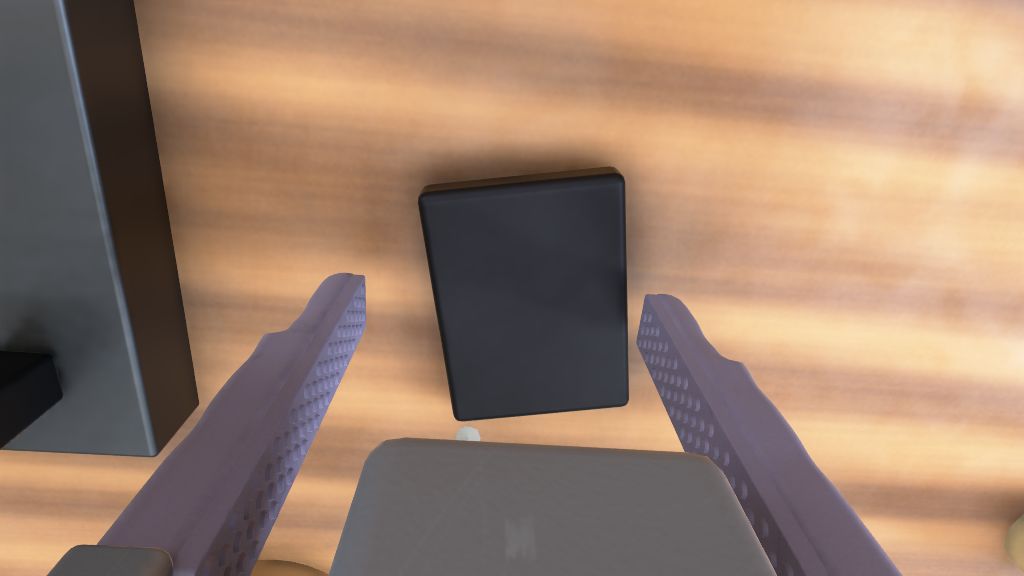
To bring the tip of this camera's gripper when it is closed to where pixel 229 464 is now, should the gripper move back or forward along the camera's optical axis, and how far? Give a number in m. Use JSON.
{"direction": "back", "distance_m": 0.080}

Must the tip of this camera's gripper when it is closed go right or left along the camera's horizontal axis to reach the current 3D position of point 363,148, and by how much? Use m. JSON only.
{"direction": "left", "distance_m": 0.042}

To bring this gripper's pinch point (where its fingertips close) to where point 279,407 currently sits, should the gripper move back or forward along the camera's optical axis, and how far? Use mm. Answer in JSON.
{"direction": "back", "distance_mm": 65}

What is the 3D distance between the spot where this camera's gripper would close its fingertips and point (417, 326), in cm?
3.9

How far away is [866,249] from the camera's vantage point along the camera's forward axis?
18.5 centimetres

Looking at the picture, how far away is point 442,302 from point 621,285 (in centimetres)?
5.5

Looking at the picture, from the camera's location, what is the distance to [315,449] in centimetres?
21.3

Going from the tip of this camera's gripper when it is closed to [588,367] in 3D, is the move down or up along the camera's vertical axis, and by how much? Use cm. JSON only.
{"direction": "down", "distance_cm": 1.9}

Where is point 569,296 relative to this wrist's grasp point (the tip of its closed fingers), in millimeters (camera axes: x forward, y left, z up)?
(6, -20, 4)

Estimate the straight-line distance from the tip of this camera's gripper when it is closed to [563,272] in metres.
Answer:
0.021

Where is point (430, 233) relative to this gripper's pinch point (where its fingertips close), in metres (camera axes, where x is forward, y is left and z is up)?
(-0.003, 0.021, 0.022)

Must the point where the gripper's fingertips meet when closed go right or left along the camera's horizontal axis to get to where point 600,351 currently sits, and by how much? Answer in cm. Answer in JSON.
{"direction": "right", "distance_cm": 3.0}

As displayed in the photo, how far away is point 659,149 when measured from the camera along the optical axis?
171 millimetres

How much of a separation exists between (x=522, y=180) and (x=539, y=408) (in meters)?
0.076

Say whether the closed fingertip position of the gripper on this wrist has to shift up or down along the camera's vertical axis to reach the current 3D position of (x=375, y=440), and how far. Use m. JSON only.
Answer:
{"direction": "down", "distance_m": 0.050}

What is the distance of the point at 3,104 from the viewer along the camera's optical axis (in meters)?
0.136

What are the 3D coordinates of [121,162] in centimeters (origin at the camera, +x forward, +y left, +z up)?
(15.2, 10.4, 3.3)

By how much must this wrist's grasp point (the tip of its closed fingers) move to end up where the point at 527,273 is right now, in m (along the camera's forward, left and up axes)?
(0.002, -0.007, 0.011)

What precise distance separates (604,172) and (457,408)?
90 millimetres

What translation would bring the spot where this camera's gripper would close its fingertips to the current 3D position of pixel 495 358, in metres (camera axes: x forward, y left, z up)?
(0.014, 0.003, -0.016)
